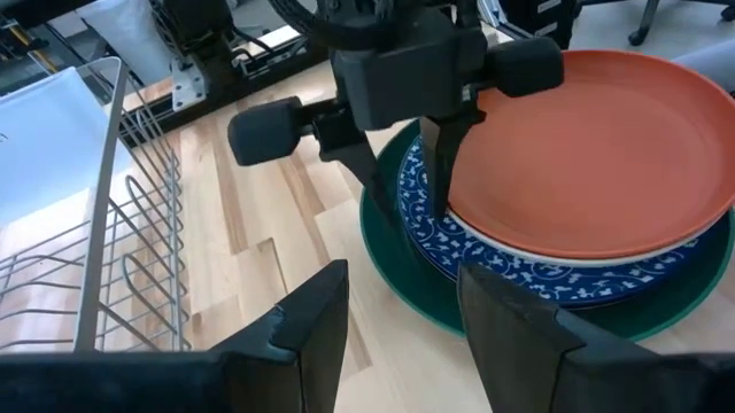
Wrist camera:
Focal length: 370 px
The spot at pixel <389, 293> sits twenty-nine centimetres from the camera.
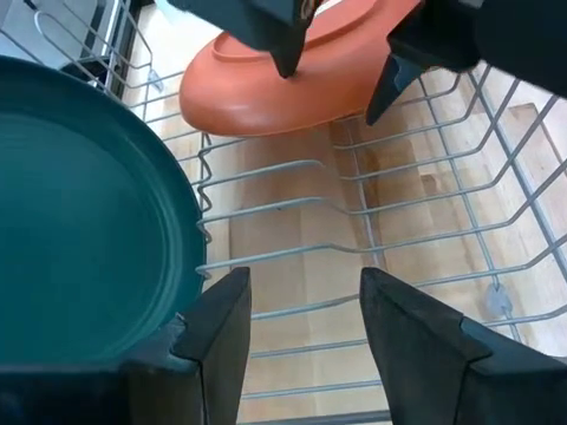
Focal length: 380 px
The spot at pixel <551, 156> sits twenty-four centimetres from the camera.
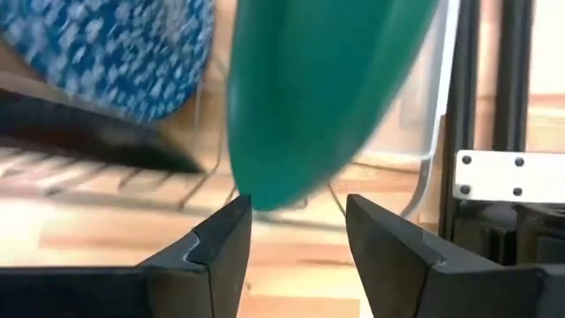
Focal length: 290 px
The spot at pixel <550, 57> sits thirty centimetres from the camera.
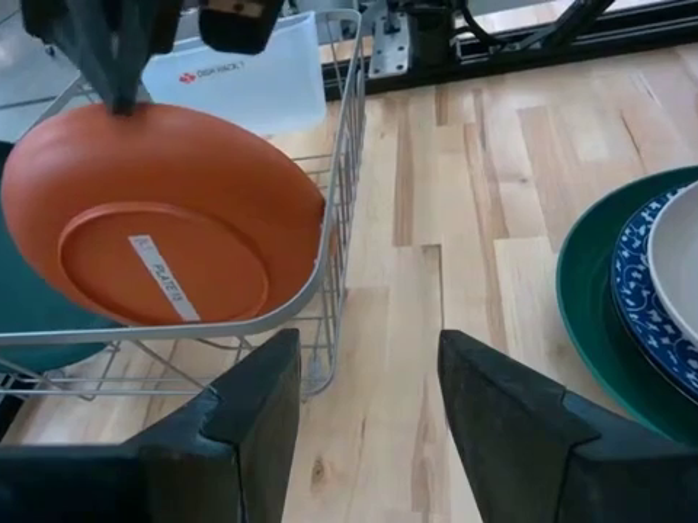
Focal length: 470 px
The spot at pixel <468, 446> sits nine centimetres from the camera.
